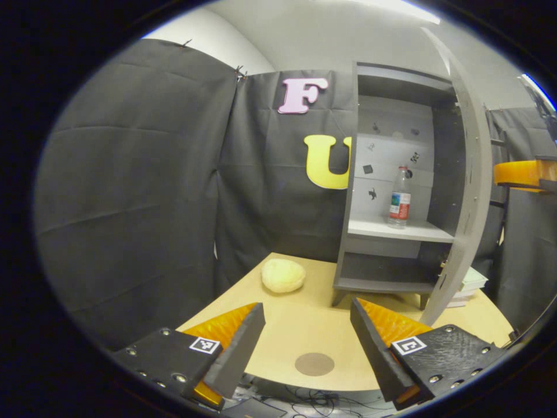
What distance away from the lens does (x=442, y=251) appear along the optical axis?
16.33 inches

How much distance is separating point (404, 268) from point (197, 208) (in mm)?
1028

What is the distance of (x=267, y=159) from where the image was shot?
986 millimetres

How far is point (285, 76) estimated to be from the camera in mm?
945

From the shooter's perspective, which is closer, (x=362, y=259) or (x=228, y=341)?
(x=228, y=341)

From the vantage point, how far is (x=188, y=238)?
0.894 meters

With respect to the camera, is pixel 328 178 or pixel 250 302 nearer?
pixel 250 302

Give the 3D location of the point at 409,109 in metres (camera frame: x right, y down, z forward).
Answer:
(0.564, -0.525, 0.564)

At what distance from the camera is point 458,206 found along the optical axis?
36.1 cm

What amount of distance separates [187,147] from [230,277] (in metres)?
0.924

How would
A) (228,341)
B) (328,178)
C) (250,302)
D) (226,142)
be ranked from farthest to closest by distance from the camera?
(226,142) > (328,178) > (250,302) > (228,341)

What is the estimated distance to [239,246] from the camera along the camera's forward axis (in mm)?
1096

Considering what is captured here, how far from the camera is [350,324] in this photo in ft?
1.506

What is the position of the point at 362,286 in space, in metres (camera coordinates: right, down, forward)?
(0.257, 0.280, 0.491)

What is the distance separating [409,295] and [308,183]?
0.770 metres

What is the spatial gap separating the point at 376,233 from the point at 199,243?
0.880 meters

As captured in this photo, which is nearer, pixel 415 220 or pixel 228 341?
pixel 228 341

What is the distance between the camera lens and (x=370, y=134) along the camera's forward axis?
0.666m

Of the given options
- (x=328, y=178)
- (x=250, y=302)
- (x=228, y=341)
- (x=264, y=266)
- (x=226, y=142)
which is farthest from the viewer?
(x=226, y=142)

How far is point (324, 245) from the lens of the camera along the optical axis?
0.924 meters

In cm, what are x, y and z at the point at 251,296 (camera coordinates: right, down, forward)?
(-11.6, 38.0, 63.7)

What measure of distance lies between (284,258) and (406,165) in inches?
31.53

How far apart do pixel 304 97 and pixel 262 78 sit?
38.8cm
